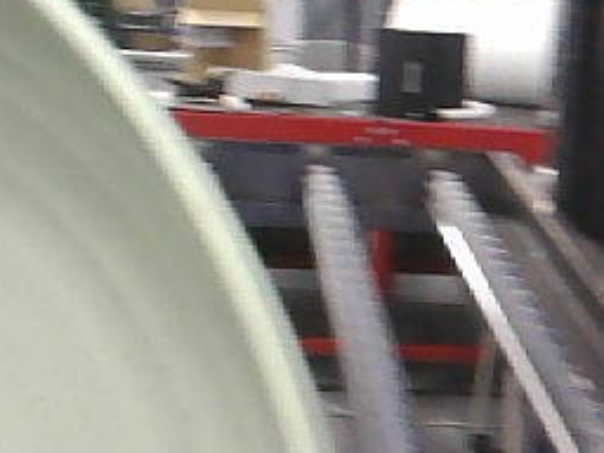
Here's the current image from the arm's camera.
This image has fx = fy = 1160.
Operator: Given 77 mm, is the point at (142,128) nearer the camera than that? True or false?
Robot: false
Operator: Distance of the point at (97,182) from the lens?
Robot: ~146 mm
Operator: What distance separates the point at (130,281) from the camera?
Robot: ~149 mm
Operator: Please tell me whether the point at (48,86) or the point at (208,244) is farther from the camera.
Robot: the point at (48,86)
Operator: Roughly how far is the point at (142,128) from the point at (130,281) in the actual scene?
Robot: ~38 mm
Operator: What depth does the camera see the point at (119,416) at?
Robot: ~154 mm
